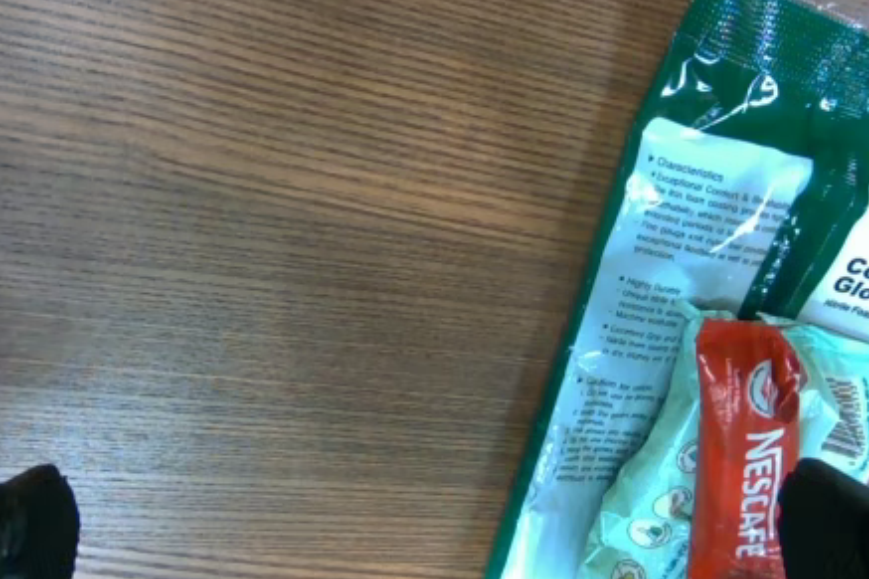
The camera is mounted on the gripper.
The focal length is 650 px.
To get the tool pointing straight at the packet at (x=836, y=162), which way do I go and by how much? A rough figure will do.
Right by 114 millimetres, up by 19 millimetres.
tcp to the packet at (x=836, y=162) along the approach axis, how far
A rough figure will do.
111 millimetres.
